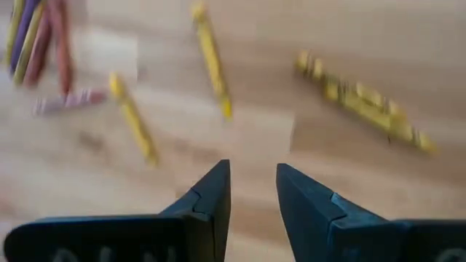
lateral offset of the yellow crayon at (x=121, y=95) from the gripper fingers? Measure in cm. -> The left-right offset of the yellow crayon at (x=121, y=95) with respect to the end effector is 12 cm to the left.
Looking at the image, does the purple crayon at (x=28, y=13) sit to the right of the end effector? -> Nope
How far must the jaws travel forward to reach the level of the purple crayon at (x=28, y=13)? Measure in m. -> Only counting the approach direction, the purple crayon at (x=28, y=13) is forward of the fingertip plane by 0.15 m.
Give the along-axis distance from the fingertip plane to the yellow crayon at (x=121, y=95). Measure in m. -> The yellow crayon at (x=121, y=95) lies ahead of the gripper tips, along the gripper axis, by 0.13 m.
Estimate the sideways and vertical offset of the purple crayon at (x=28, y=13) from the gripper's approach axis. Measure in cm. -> The in-plane displacement from the gripper axis to the purple crayon at (x=28, y=13) amounts to 20 cm to the left and 8 cm up.
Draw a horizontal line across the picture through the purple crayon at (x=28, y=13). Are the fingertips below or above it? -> The fingertips appear below the purple crayon at (x=28, y=13) in the picture.
